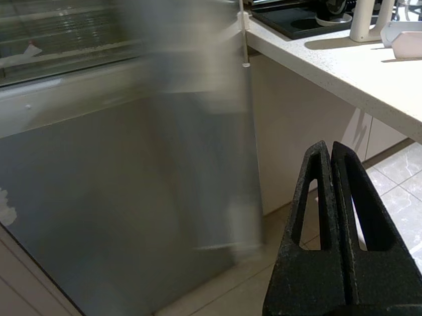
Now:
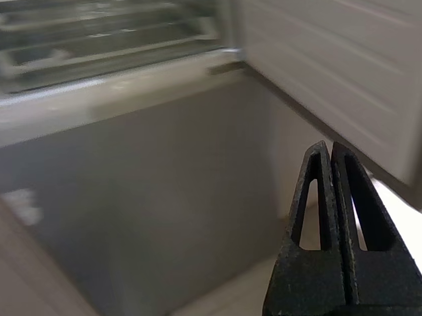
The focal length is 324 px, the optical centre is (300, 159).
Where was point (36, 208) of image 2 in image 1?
[12, 207]
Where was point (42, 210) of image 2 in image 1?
[16, 209]
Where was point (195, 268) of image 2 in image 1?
[180, 266]
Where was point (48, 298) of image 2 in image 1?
[28, 300]
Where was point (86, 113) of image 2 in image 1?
[63, 110]
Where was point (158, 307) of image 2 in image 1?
[144, 306]
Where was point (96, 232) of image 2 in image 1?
[77, 231]
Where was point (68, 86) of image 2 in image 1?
[44, 82]
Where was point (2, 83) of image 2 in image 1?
out of view
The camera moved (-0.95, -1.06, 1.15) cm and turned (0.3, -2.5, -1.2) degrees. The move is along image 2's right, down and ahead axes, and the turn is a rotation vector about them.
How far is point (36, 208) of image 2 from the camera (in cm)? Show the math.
Match in image 1: (12, 207)
Lens distortion: small
Corrected for the turn = (12, 207) rotated by (-0.3, 2.5, 1.2) degrees = (35, 201)
Disparity in y = 201 - 208 = -7 px, too small to triangulate
Depth ≈ 65.4 cm
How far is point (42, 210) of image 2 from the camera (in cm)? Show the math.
Match in image 1: (16, 209)
Lens distortion: small
Corrected for the turn = (16, 209) rotated by (-0.3, 2.5, 1.2) degrees = (39, 203)
Disparity in y = 203 - 210 = -7 px, too small to triangulate
Depth ≈ 66.3 cm
